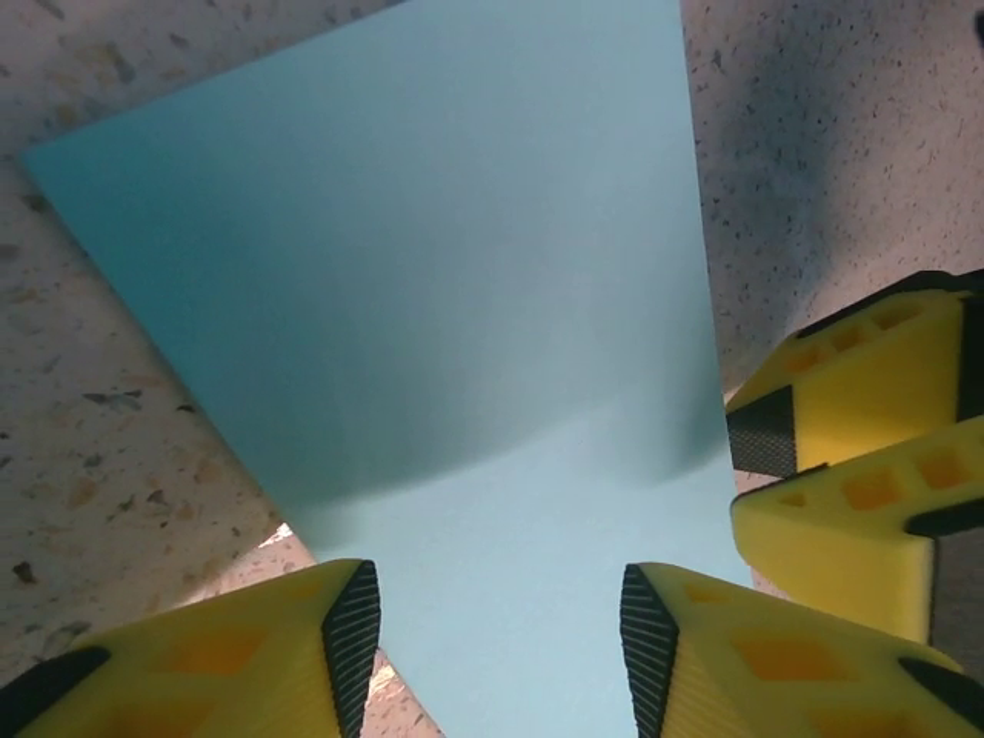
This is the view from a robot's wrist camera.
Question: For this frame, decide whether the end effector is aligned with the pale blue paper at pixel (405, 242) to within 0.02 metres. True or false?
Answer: False

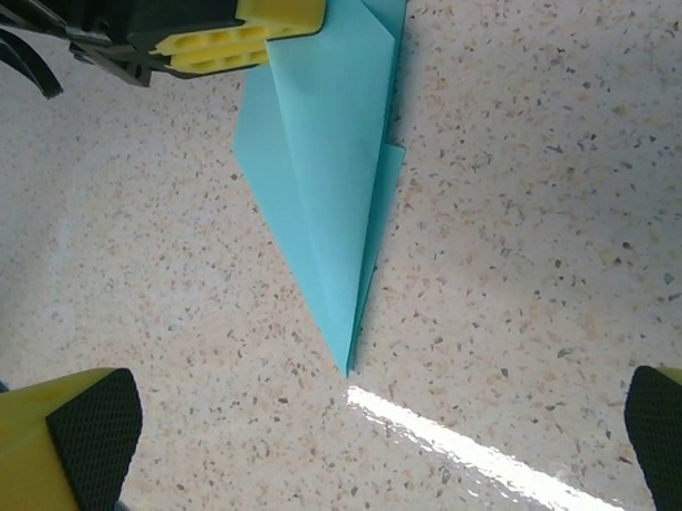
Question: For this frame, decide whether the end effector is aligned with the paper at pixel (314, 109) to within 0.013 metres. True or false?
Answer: False

